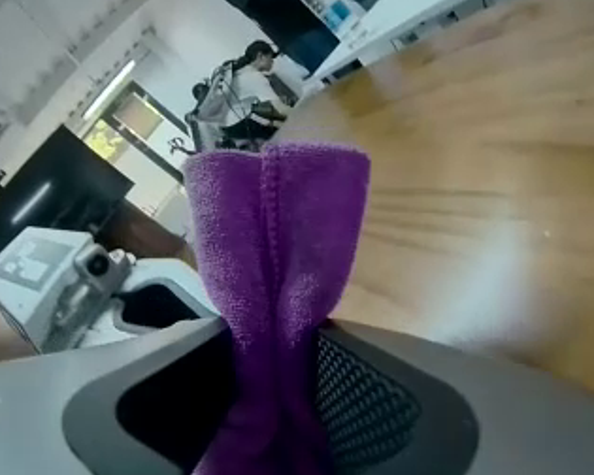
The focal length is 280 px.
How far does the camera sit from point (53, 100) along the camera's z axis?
9.442ft

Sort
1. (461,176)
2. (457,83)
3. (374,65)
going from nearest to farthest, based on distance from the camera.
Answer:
(461,176)
(457,83)
(374,65)

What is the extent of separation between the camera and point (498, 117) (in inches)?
7.25

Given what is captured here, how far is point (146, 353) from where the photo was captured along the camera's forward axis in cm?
7.4

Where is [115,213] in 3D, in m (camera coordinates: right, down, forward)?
(-1.363, -0.141, 1.920)

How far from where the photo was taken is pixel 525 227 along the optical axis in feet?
0.451

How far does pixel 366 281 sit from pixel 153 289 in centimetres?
16.2

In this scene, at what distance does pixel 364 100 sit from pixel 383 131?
127mm

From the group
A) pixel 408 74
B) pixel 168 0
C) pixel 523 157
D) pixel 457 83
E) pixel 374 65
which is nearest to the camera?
pixel 523 157

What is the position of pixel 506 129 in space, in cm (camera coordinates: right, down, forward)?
(15.6, -7.4, 17.5)

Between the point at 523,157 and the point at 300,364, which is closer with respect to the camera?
the point at 300,364

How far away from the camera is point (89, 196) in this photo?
1.803 m

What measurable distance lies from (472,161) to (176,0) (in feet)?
13.729

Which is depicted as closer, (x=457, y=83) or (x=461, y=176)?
(x=461, y=176)

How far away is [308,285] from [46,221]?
96.94 inches

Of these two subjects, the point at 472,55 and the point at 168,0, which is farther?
the point at 168,0

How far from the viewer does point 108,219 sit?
1.892 meters

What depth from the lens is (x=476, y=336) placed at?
0.435ft

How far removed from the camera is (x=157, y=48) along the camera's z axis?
373.6cm

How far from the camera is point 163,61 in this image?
150.80 inches

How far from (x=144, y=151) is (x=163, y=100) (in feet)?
2.978

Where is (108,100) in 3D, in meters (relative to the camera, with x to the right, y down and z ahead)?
(-3.086, -2.136, 3.728)
